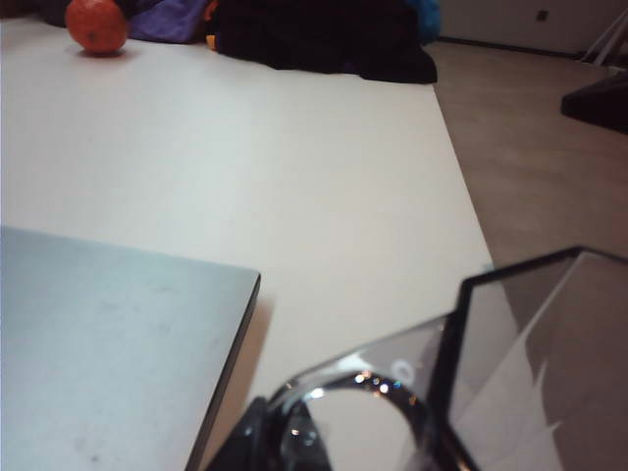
Q1. Range to the surface at <351, 339>? [inches]
A1. 10.1 in

Q2. Range to the surface at <86, 202>? [inches]
A2. 13.3 in

Q3. Range to the surface at <138, 279>? [inches]
A3. 9.8 in

Q4. Range to the surface at <600, 156>? [inches]
A4. 99.6 in

Q5. Range to the surface at <307, 185>? [inches]
A5. 15.7 in

